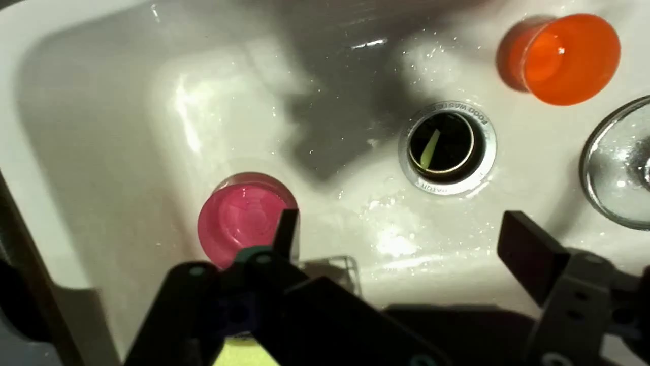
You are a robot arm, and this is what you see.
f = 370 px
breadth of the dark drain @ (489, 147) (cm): 11.3
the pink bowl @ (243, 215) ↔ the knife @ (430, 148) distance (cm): 25.0
